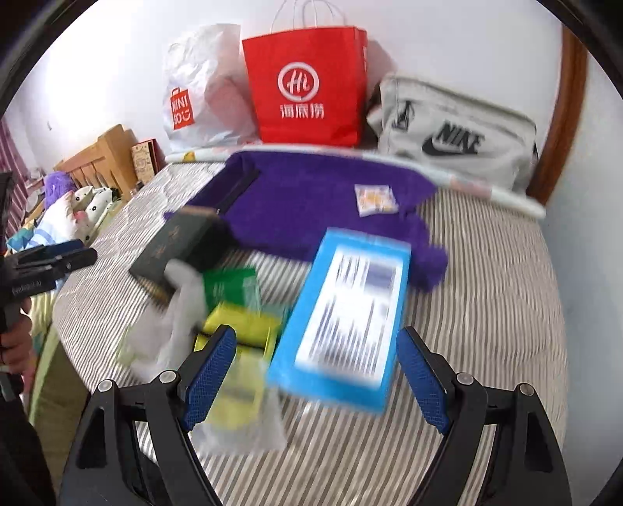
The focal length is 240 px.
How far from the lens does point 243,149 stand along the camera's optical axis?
0.44 meters

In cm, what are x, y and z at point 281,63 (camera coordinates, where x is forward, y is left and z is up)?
(33.5, 6.7, 38.6)

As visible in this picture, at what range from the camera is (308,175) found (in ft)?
1.32

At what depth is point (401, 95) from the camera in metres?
0.34

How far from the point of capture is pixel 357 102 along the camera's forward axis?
375 mm

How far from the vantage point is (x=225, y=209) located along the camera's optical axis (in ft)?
1.18

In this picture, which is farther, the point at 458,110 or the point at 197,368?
the point at 458,110

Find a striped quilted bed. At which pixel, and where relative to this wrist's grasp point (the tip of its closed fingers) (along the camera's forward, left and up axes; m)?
[486, 272], offset (0.139, -0.230, 0.026)

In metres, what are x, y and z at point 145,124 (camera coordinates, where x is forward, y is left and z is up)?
(0.622, 0.653, 0.537)

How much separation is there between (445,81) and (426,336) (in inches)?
20.41

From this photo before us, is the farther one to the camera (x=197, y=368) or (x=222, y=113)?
(x=222, y=113)

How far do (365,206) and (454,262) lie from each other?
0.498 ft

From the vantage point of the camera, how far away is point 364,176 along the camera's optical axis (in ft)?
1.24

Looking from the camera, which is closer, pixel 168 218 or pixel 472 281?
pixel 472 281

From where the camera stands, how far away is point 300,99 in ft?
1.29

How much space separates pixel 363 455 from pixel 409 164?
0.41 metres

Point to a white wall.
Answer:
(447, 35)

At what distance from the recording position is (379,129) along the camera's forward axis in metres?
0.41

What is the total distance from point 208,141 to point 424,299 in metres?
0.53
